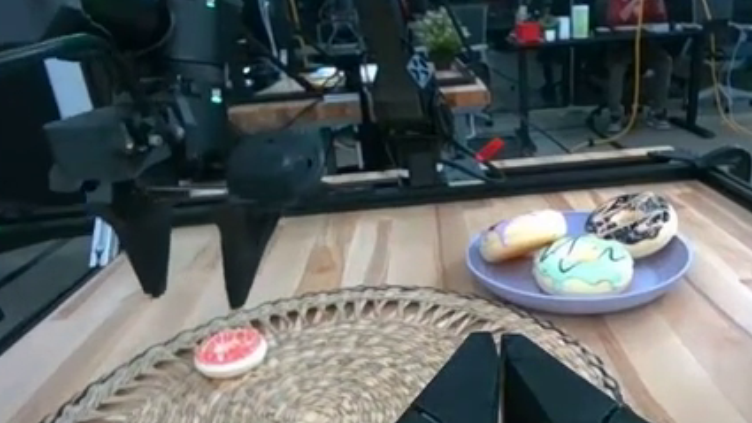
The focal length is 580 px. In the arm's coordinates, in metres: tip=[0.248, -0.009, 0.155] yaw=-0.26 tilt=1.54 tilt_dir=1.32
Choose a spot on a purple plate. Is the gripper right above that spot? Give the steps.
Purple plate: pixel (508, 276)
Where the gripper would land: below the image
Gap right in the image ≈ 0.021 m
Gap up in the image ≈ 0.378 m
Image right, in the arm's axes = (cos(yaw), sin(yaw)) = (cos(-0.26), sin(-0.26)) = (0.966, -0.257)
Image up, in the arm's axes = (-sin(yaw), cos(yaw)) = (0.257, 0.966)
Move = gap right × image right + gap up × image up = 0.021 × (0.966, -0.257) + 0.378 × (0.257, 0.966) = (0.117, 0.360) m
Target = tip + move = (0.248, -0.009) + (0.117, 0.360) = (0.365, 0.351) m
Length of the move = √(0.117² + 0.360²) = 0.379 m
Lined up (within 0.02 m)? 0.379 ≥ 0.02, so no
